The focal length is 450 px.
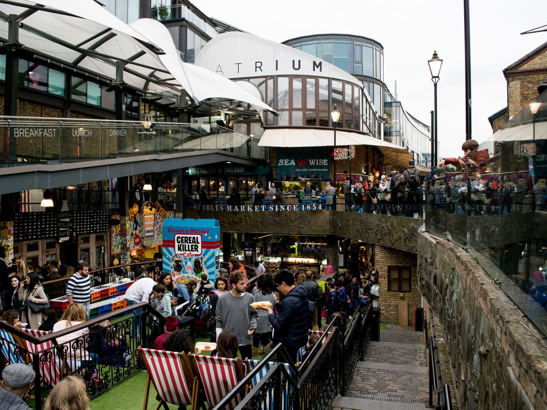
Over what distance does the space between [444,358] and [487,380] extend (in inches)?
230

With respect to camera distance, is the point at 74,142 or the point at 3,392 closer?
the point at 3,392

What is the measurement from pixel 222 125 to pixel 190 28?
1246cm

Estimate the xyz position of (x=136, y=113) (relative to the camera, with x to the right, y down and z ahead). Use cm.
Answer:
(-800, -535, 2586)

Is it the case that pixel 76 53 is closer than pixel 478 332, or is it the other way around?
pixel 478 332

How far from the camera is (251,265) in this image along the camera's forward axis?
2562cm

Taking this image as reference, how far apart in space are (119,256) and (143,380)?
16094 mm

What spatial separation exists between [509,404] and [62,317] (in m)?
6.15

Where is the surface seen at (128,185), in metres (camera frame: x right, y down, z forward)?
(-7.59, -1.01, 23.28)

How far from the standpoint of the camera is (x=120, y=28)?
15899 millimetres

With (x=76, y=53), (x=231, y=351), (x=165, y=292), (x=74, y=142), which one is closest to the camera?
(x=231, y=351)

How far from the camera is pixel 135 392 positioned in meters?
6.71

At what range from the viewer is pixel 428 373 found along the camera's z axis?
860 cm

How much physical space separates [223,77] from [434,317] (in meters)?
20.2

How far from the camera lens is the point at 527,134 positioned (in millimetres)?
3395

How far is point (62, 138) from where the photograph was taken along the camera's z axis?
12.9 meters

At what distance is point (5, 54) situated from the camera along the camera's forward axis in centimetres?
1461

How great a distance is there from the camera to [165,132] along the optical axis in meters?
19.2

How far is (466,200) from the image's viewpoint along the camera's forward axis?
20.3 ft

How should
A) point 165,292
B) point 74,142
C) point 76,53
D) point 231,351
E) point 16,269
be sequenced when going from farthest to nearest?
point 76,53, point 74,142, point 16,269, point 165,292, point 231,351

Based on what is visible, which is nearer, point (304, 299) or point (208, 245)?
point (304, 299)

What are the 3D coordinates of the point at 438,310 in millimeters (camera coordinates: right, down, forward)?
(2931, 1884, 7992)

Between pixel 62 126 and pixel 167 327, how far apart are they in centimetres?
827
